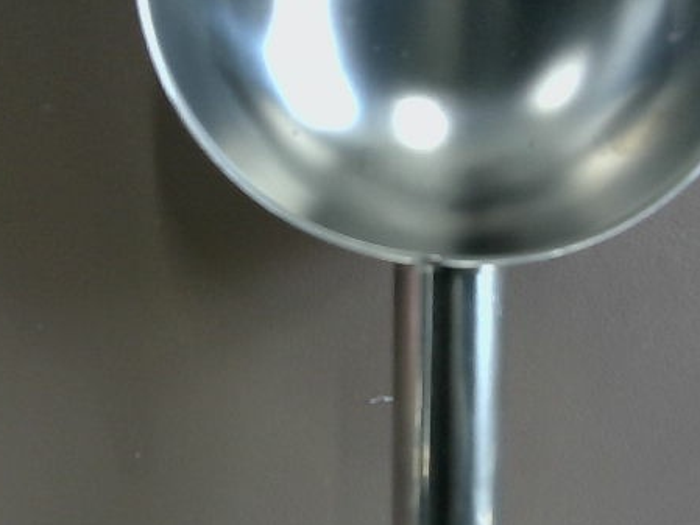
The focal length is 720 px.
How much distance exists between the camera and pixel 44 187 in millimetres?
155

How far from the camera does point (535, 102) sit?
0.135 meters

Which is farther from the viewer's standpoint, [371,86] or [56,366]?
[56,366]

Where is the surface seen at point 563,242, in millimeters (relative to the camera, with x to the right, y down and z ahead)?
(36, -3, 122)

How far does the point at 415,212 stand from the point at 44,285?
87 mm

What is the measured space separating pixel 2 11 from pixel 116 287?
6.2 centimetres

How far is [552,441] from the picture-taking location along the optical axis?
17.0cm

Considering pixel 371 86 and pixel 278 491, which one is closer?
pixel 371 86

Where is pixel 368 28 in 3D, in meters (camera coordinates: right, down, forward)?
(0.003, -0.044, 0.136)

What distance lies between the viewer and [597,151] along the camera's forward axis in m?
0.129

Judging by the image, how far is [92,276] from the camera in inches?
6.27

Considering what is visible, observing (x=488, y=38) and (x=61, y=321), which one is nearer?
(x=488, y=38)

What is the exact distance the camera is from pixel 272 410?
0.167 m

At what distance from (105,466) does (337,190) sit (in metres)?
0.092

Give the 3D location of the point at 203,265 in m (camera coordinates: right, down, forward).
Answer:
(-0.033, 0.001, 0.159)

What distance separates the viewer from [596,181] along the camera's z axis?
127mm

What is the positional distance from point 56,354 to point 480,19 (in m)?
0.116

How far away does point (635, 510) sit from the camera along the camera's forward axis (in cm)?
17.4

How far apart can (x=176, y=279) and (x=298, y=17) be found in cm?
6.3

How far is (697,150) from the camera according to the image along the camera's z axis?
0.401ft
